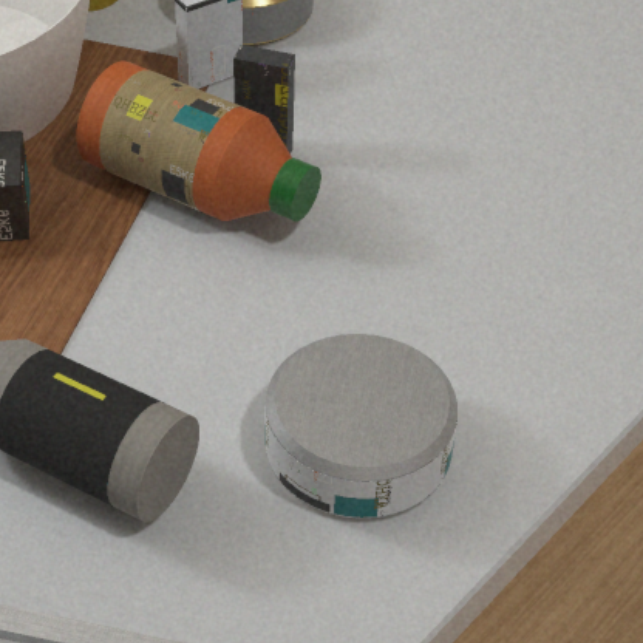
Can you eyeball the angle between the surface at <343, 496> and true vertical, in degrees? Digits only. 0
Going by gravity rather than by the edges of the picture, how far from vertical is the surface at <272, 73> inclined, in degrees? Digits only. 1
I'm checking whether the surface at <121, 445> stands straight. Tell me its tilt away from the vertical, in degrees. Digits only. 58
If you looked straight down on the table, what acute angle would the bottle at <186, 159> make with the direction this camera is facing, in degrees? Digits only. 62
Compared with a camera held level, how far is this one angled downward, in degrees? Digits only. 46
